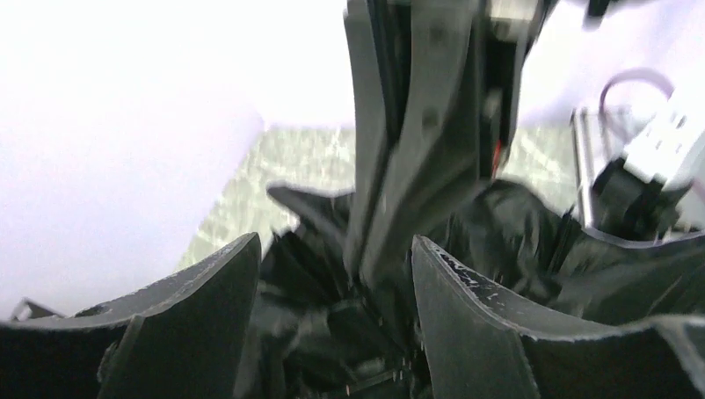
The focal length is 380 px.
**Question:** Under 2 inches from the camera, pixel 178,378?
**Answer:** nope

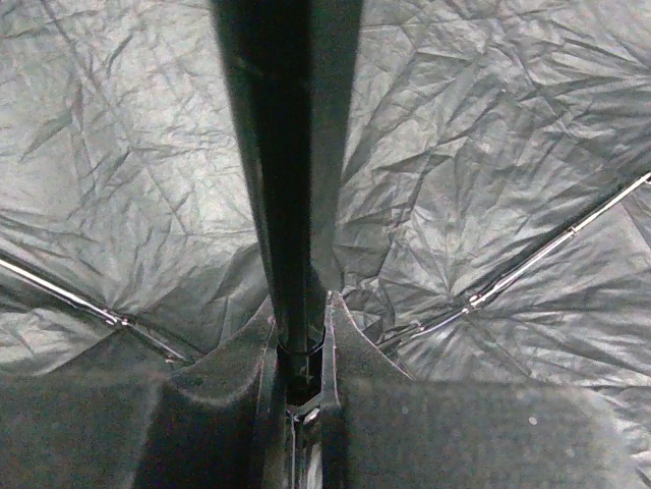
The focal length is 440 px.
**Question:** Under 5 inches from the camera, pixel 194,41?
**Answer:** nope

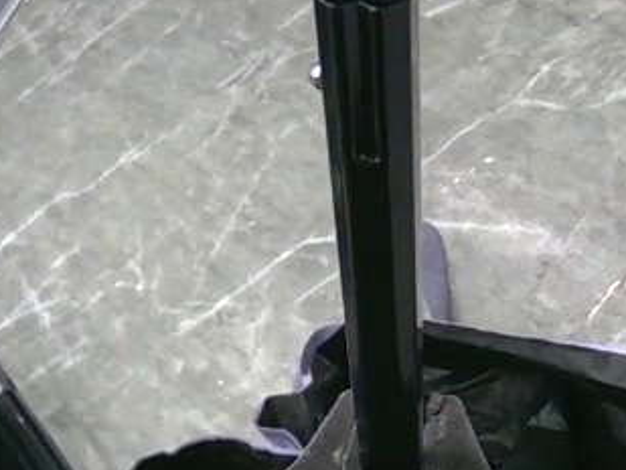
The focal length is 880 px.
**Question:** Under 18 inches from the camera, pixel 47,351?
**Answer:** nope

